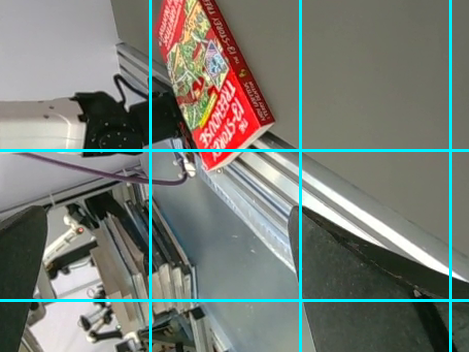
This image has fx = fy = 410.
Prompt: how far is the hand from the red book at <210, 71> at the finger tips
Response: The red book at <210, 71> is located 28.8 cm from the end effector's fingertips.

